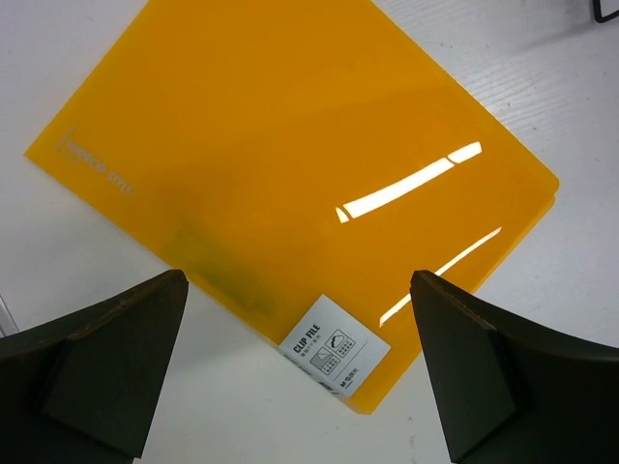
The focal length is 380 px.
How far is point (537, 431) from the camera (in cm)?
6.7
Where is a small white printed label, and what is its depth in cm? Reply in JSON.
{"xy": [334, 348], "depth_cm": 29.2}
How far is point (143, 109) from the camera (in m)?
0.26
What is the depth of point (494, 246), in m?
0.29
